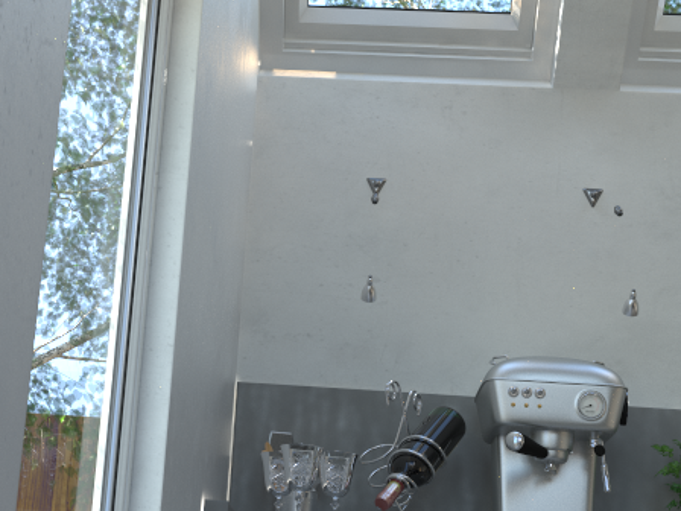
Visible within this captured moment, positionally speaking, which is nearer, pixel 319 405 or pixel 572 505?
pixel 572 505

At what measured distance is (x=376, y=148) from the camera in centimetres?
370

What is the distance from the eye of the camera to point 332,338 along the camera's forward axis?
139 inches

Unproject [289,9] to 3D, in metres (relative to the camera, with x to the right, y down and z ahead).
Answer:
(-0.14, -0.69, 3.81)

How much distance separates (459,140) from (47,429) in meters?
2.18

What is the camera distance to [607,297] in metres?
3.57

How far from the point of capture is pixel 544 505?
3.19 meters

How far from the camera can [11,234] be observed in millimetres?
1230

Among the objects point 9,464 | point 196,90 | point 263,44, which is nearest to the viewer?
point 9,464

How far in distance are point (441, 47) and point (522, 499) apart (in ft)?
4.37

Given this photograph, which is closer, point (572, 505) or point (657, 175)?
point (572, 505)

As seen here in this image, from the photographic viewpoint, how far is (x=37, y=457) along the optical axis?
166 centimetres

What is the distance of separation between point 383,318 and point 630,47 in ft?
3.38

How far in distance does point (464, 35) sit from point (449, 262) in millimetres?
680

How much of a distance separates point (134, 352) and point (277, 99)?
1.59 metres

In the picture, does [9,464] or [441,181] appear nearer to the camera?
[9,464]

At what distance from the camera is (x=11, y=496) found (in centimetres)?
126

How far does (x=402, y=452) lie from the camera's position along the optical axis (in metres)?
3.09

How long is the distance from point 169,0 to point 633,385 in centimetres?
168

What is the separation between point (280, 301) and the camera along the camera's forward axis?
3572 mm

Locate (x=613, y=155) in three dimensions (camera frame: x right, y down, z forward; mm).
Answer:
(737, -267, 3691)

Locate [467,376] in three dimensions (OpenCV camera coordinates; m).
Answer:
(0.33, 0.32, 3.51)

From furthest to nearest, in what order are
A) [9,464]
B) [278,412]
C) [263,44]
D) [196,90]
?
[263,44] > [278,412] > [196,90] > [9,464]
